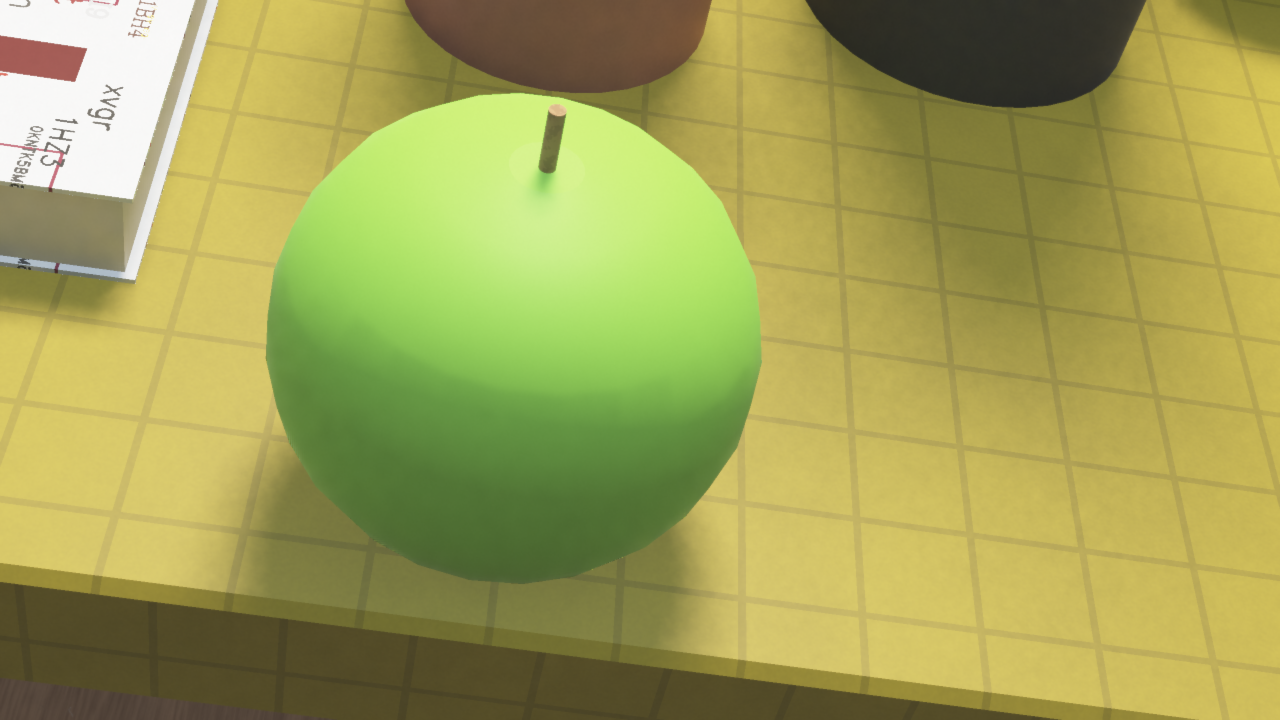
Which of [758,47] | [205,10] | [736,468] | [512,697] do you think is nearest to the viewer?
[512,697]

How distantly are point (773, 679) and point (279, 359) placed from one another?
3.58 inches

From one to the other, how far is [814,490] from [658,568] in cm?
3.3

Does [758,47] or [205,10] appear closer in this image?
[205,10]

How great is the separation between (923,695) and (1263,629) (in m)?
0.06

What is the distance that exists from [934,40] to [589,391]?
17.3 centimetres

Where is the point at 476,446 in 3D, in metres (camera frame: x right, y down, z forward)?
(-0.022, 0.011, 0.245)

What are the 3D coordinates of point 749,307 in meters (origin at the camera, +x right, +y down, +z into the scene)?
(0.016, -0.008, 0.267)

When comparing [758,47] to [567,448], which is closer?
[567,448]

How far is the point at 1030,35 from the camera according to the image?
1.258 ft

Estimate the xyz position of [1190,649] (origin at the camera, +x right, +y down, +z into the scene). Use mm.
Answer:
(90, 47, 304)

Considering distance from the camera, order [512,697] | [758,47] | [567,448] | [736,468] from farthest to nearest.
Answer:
[758,47], [736,468], [512,697], [567,448]

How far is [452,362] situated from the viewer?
24.3 centimetres

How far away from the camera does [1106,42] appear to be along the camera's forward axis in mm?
395

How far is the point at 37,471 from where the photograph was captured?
11.34 inches

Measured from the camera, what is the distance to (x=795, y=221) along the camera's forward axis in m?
0.36

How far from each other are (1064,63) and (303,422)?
8.02 inches

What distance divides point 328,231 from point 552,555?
55 millimetres

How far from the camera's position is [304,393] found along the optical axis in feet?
0.84

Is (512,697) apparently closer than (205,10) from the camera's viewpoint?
Yes

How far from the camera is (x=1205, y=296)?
1.201 feet

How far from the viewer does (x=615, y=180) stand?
0.26 m

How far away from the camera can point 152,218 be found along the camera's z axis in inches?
12.94
